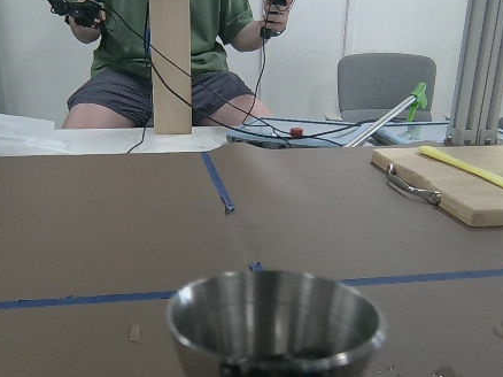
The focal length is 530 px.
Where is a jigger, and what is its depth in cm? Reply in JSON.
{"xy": [275, 345], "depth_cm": 19.3}
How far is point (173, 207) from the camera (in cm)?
53.4
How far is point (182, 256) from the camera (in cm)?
42.6
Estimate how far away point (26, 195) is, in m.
0.561
